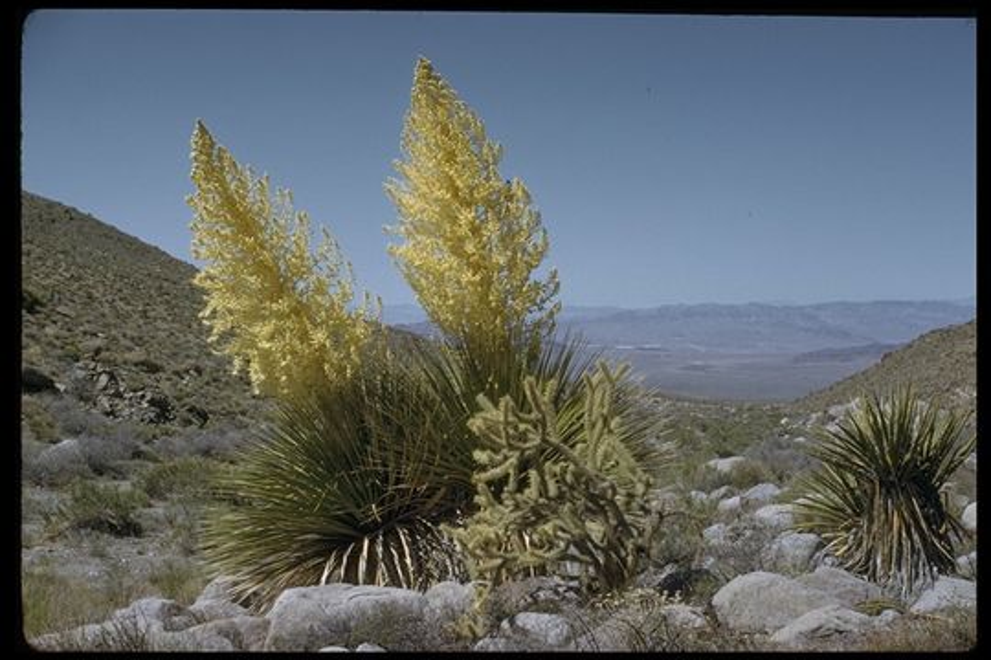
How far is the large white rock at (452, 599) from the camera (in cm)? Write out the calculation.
Endpoints: (424, 596), (474, 596)
True size ≈ 25.7 cm
Size in the image = 474 − 424 = 50 px
Focal length ≈ 960 px
Depth = focal length × true size / size in the image = 960 × 25.7 / 50 = 493.4 cm
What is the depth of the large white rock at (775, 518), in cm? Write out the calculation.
Endpoints: (753, 517), (793, 517)
True size ≈ 36.0 cm
Size in the image = 793 − 753 = 40 px
Depth = focal length × true size / size in the image = 960 × 36.0 / 40 = 864.0 cm
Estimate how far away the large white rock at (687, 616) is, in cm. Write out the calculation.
Endpoints: (661, 610), (707, 621)
True size ≈ 22.7 cm
Size in the image = √((707 − 661)² + (621 − 610)²) = 47 px
Depth = focal length × true size / size in the image = 960 × 22.7 / 47 = 463.7 cm
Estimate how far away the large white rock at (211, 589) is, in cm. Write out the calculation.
Endpoints: (195, 598), (233, 597)
True size ≈ 22.9 cm
Size in the image = √((233 − 195)² + (598 − 597)²) = 38 px
Depth = focal length × true size / size in the image = 960 × 22.9 / 38 = 578.5 cm
